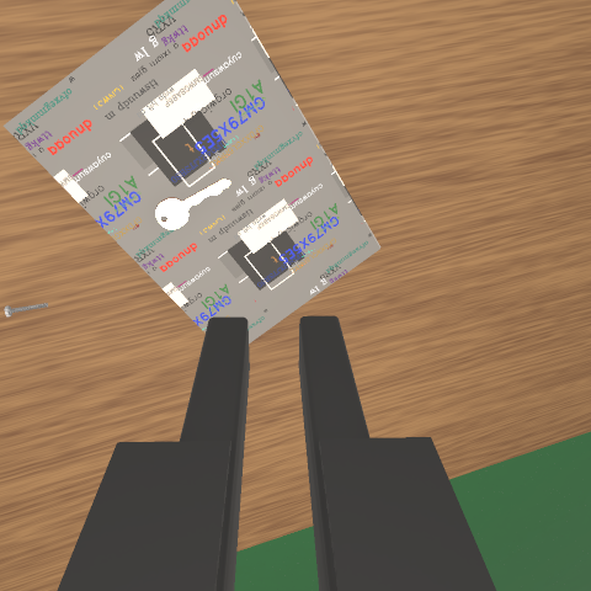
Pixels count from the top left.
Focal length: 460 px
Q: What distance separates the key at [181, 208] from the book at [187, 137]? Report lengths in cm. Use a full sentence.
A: distance from the key at [181, 208] to the book at [187, 137] is roughly 4.3 cm
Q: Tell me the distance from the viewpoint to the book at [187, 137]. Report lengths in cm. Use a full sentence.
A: The distance between the lens and the book at [187, 137] is 27.0 cm.
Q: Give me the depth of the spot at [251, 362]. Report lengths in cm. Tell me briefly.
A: The depth of the spot at [251, 362] is 38.1 cm.
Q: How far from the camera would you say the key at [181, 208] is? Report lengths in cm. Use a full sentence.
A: The picture puts the key at [181, 208] at a depth of 28.5 cm.
